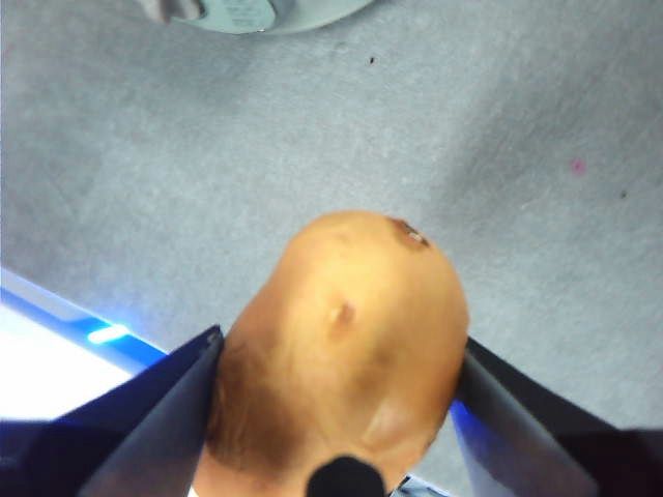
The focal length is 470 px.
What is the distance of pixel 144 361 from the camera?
1.185 feet

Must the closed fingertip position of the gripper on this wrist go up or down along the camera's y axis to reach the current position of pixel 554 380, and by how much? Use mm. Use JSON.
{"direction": "down", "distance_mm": 72}

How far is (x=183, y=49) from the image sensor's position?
33.7 cm

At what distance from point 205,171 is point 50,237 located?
0.129 metres

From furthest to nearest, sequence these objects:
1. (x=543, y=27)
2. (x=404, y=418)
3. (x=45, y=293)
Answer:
(x=45, y=293), (x=543, y=27), (x=404, y=418)

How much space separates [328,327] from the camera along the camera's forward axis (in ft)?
0.302

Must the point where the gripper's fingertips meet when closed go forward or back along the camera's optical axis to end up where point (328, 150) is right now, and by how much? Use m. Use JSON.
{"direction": "forward", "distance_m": 0.204}

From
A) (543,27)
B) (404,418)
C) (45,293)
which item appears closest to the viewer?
(404,418)

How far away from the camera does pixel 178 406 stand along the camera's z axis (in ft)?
0.318

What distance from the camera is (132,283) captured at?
0.353 meters

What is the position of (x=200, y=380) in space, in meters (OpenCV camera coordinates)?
(-0.032, 0.031, 0.107)

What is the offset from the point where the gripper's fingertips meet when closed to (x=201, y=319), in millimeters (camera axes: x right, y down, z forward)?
(-104, 29, 220)

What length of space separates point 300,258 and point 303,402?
0.031 meters

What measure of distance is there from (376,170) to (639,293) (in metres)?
0.207

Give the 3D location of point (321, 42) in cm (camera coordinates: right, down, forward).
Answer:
(-1.3, -14.5, 33.2)

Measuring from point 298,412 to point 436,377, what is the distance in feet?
0.099

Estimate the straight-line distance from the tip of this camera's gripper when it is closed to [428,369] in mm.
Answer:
42

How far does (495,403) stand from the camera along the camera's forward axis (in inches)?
3.92

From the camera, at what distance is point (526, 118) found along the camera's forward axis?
328mm

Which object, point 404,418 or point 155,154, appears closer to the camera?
point 404,418

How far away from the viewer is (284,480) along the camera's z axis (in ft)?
0.296

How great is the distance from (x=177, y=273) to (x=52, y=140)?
13.4cm

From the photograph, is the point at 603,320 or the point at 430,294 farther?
the point at 603,320

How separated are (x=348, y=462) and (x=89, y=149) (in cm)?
34.5

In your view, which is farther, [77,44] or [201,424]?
[77,44]

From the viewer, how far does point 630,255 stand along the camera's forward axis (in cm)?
33.3

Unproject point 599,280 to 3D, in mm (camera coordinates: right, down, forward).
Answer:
(185, 24, 336)
